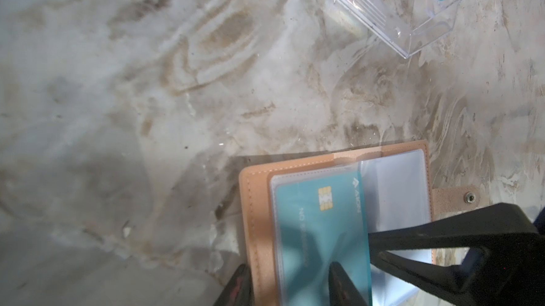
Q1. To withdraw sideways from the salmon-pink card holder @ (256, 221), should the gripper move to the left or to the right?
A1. right

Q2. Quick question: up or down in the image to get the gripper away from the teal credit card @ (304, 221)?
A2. down

